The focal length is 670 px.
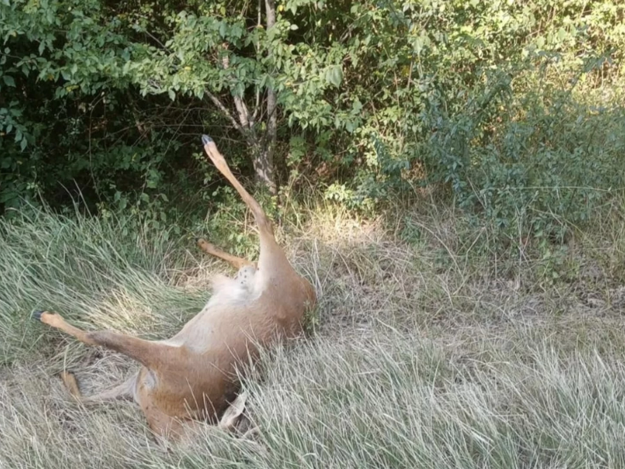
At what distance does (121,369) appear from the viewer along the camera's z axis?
3.85 meters

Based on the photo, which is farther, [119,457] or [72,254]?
[72,254]

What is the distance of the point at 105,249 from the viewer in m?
4.81

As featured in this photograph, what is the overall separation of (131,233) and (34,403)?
1.91m

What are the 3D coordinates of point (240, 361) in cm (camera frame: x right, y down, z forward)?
(-36, 63, 331)

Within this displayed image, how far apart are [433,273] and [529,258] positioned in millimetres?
621

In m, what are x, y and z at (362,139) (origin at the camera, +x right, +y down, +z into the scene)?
(0.41, -0.78, 5.49)

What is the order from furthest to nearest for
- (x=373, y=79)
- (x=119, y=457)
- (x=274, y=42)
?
1. (x=373, y=79)
2. (x=274, y=42)
3. (x=119, y=457)

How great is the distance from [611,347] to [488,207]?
1457mm

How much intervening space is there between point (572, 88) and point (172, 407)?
3678 millimetres

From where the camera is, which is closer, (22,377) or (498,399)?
(498,399)

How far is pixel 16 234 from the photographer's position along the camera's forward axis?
4813 millimetres

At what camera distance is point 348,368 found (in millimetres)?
3352

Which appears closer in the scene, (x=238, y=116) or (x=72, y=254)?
(x=72, y=254)

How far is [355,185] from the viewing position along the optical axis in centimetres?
563

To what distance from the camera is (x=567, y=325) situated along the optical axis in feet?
12.3

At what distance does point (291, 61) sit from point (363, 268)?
5.05 feet

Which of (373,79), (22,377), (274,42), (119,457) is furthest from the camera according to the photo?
(373,79)

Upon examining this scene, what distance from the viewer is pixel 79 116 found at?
234 inches

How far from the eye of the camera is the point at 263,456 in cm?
277

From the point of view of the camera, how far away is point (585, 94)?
5759 mm

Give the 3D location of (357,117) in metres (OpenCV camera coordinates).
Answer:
(0.33, -0.88, 5.05)

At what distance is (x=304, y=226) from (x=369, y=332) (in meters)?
1.64
